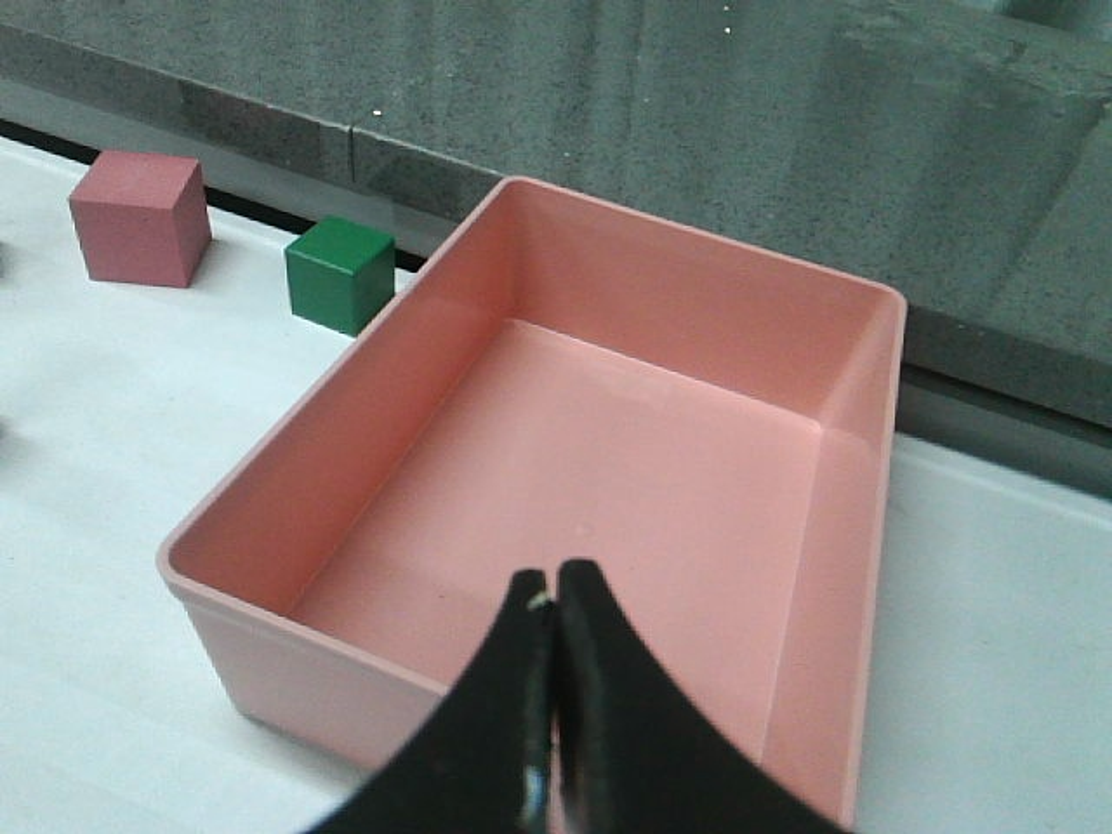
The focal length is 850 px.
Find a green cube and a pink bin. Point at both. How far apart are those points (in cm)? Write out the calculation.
Green cube: pixel (341, 261), depth ≈ 51.2 cm
Pink bin: pixel (643, 395), depth ≈ 52.4 cm
Difference across the image ≈ 19.9 cm
Depth difference = 52.4 - 51.2 = 1.2 cm
Straight-line distance = sqrt(difference across the image^2 + depth difference^2) = sqrt(19.9^2 + 1.2^2) = 19.9 cm
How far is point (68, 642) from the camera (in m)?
0.37
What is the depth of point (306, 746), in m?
0.35
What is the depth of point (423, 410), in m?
0.47
